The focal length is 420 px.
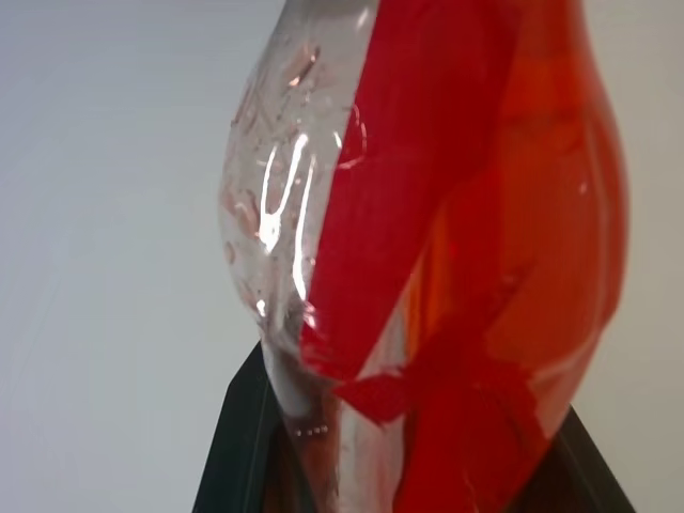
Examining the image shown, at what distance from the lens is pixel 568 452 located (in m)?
0.06

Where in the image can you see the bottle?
(426, 257)

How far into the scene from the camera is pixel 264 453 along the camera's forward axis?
0.06 meters

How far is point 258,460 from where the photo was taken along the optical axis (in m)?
0.06

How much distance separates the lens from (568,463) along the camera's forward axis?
0.208 feet

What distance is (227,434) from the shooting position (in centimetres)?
6.6

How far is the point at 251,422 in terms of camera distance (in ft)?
0.21
